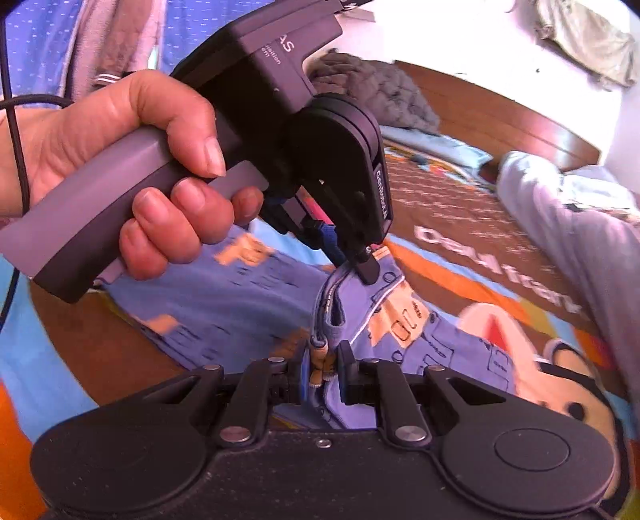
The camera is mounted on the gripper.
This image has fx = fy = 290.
If I drew a straight line from the surface at (206, 129) to the grey knitted cloth at (376, 92), how long would it be? (in cm)
146.7 cm

If I drew a straight line from the surface at (435, 75) to the wooden headboard at (499, 116), how long would it be? (in cm)
46.5 cm

If I drew a straight line from the surface at (357, 381) to the pants at (224, 312), how long would it be? (in cm)
16.2 cm

If I drew a straight line from the surface at (206, 354) to the surface at (230, 185), how long would it be? (in cm)
12.0 cm

If I drew a straight line from the surface at (183, 335) to the surface at (332, 65), how long would it be? (in cm)
170.7 cm

